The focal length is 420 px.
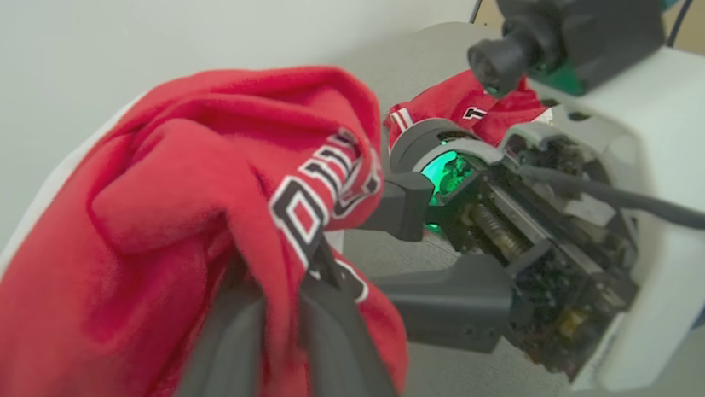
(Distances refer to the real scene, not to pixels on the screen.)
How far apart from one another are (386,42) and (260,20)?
50.8 cm

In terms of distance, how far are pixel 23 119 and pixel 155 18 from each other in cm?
20.5

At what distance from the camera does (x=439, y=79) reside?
705 millimetres

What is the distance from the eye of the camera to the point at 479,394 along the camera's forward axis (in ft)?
1.463

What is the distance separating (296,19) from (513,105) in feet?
1.595

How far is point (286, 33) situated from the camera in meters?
0.740

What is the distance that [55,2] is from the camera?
1.237 ft

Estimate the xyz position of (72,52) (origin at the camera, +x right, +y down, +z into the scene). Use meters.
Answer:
(-0.317, -0.166, 0.420)

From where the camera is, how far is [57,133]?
0.451 metres

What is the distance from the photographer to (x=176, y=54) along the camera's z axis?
551 mm

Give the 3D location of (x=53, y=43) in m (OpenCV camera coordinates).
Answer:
(-0.324, -0.168, 0.396)

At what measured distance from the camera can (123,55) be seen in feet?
1.569

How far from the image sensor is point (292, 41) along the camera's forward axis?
763 mm

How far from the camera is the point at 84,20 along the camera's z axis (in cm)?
41.2

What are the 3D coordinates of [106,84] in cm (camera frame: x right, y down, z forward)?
(-30.9, -14.4, 47.6)
